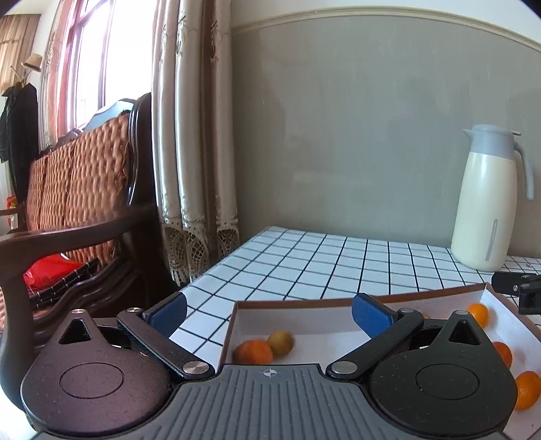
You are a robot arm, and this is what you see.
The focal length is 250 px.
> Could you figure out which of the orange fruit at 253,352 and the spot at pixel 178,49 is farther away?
The spot at pixel 178,49.
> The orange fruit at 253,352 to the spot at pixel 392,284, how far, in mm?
258mm.
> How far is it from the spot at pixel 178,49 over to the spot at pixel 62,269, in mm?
736mm.
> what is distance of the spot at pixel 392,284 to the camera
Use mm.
359mm.
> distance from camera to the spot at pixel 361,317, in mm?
118mm.
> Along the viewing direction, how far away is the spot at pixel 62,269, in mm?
614mm.
